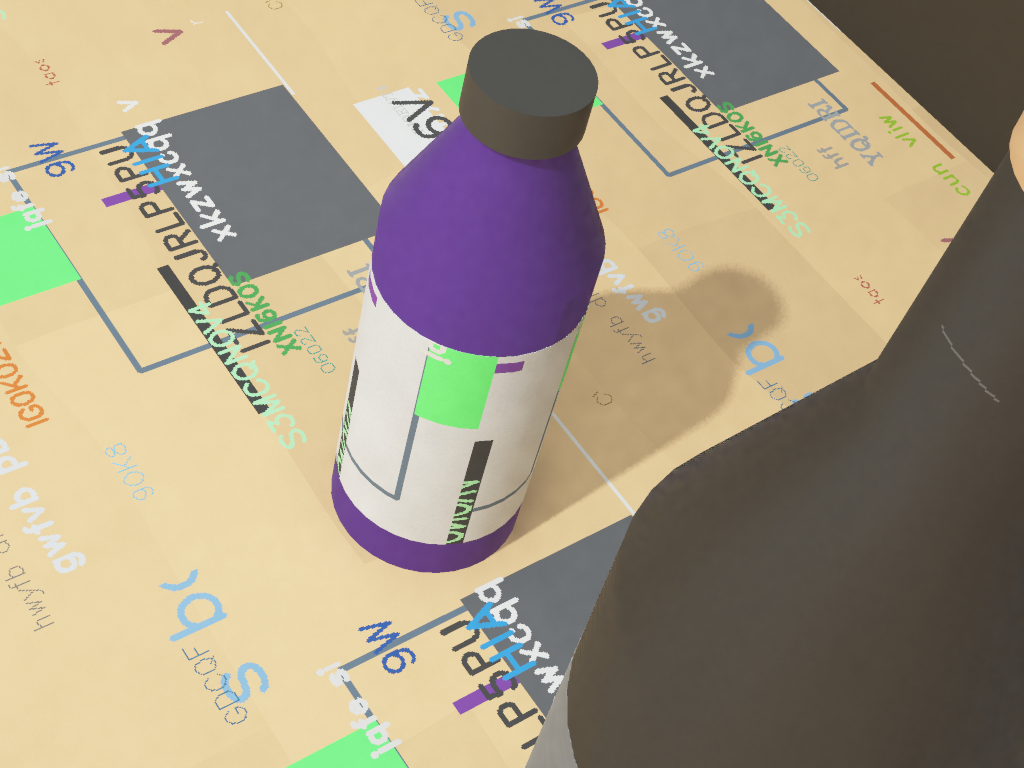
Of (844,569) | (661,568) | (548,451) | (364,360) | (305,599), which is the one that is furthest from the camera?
(548,451)

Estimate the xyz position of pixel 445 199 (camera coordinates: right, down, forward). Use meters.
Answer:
(-0.016, -0.043, 0.385)

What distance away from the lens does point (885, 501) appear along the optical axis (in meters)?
0.220

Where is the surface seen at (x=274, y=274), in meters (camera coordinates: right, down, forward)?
(-0.078, -0.036, 0.540)

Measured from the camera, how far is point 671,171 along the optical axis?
0.610 meters

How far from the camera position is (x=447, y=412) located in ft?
1.383

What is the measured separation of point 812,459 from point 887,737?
0.041 m

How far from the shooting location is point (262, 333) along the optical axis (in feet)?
1.718

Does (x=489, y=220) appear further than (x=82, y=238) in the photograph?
No

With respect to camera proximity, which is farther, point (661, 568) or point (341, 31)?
point (341, 31)

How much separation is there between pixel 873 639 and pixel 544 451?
0.958 feet

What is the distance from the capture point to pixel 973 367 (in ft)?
0.660

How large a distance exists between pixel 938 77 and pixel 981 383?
1.570ft

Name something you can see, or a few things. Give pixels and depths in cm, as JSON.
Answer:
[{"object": "bottle", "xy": [471, 311], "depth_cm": 39.2}]

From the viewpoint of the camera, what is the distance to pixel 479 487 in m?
0.449

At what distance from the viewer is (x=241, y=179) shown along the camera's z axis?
1.854 feet

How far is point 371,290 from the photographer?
41.7 centimetres

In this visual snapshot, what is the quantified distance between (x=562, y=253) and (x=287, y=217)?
189mm
